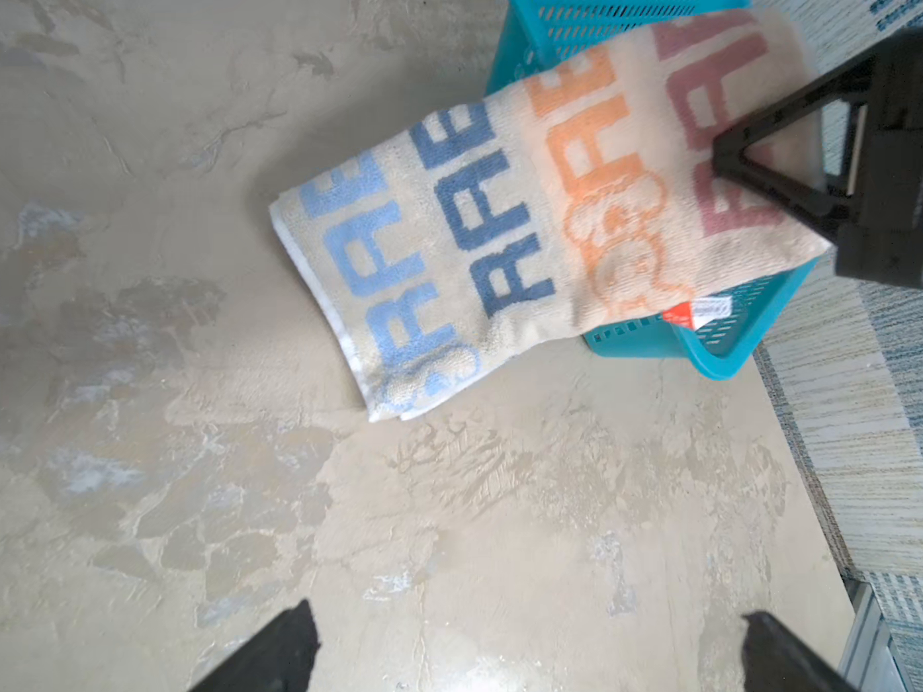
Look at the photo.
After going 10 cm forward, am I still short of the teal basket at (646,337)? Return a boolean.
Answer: true
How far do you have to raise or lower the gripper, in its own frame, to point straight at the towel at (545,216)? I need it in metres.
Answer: up 0.057 m
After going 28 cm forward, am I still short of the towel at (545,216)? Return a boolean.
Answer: false
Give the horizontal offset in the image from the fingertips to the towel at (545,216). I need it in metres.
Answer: right 0.012 m
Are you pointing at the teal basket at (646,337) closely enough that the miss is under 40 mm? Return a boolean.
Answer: false
